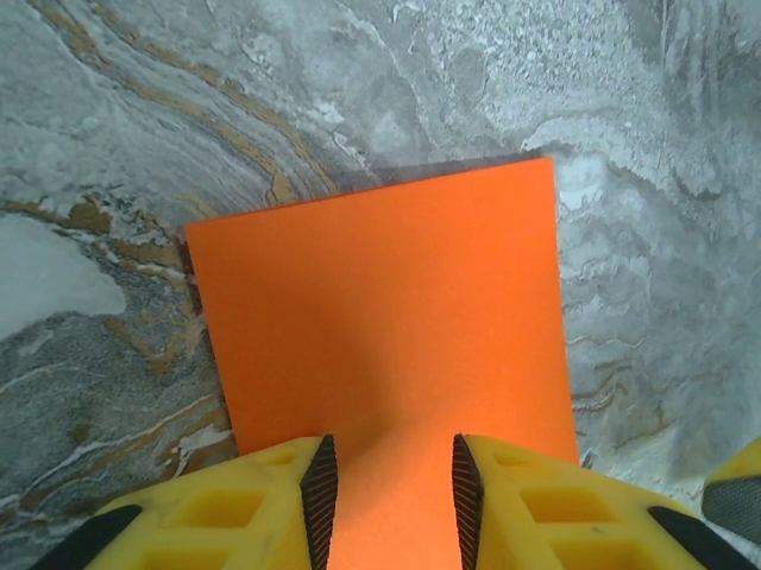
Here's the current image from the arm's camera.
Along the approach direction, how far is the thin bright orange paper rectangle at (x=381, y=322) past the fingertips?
about 1.8 cm
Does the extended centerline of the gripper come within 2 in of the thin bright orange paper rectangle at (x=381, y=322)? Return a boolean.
true
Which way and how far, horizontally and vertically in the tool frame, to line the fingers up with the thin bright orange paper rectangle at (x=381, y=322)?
0.3 cm left, 2.2 cm up
